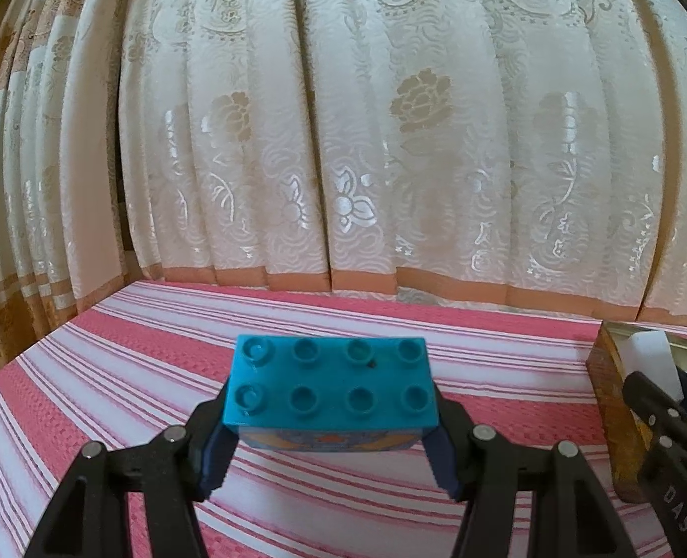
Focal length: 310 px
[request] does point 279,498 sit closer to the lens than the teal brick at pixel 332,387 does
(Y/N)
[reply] N
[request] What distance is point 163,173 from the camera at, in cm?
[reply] About 40.0 cm.
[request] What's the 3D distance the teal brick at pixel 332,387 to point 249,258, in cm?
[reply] Straight line: 38.5 cm.
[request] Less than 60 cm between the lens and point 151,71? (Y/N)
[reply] Y
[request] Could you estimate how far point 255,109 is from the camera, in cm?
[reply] Its depth is about 33.2 cm.
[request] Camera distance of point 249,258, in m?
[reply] Its depth is about 0.439 m.
